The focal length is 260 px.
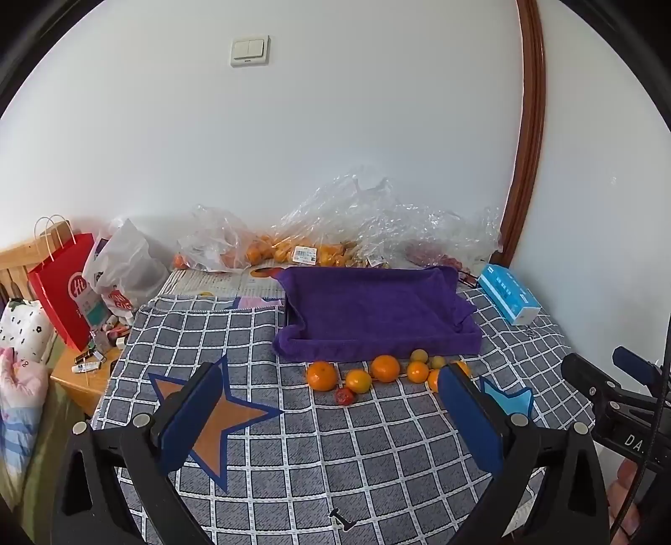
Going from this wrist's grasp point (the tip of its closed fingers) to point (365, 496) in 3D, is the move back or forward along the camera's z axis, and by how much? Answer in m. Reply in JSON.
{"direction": "forward", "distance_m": 0.078}

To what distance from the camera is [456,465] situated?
0.234m

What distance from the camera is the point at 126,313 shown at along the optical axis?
0.525m

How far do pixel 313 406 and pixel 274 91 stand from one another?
2.051 feet

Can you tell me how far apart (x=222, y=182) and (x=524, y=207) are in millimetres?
871

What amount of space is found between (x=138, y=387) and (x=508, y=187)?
1024 mm

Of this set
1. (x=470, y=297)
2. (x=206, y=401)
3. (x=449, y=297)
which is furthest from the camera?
(x=470, y=297)

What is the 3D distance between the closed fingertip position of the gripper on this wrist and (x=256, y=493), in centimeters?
20.6

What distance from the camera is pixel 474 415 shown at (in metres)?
0.072

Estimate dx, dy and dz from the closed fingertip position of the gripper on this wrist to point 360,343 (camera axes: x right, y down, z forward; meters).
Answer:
(0.041, 0.039, 0.227)

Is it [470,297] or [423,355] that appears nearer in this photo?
[423,355]

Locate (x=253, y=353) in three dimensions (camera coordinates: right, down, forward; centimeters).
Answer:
(-11.5, 9.0, 36.0)

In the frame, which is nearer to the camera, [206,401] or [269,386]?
[206,401]

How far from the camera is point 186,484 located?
0.619ft

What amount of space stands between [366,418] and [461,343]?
208mm

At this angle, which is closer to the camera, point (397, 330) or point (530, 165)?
point (397, 330)

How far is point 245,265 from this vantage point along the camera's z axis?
0.494 meters

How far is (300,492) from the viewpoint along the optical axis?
0.687ft

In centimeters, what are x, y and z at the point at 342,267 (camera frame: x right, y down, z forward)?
(2.1, -5.0, 52.6)

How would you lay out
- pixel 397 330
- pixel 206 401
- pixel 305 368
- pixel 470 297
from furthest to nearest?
1. pixel 470 297
2. pixel 397 330
3. pixel 305 368
4. pixel 206 401

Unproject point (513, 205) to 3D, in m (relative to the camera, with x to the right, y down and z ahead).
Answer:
(0.571, -0.271, 0.627)

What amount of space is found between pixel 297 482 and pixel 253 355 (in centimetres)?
19.2

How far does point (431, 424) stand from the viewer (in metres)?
0.283

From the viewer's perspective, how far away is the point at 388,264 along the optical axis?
576 mm

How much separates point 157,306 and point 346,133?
21.82 inches

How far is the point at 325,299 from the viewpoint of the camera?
48.4 centimetres

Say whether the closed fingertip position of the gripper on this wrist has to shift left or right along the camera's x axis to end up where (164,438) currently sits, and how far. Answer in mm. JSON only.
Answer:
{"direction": "left", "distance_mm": 50}
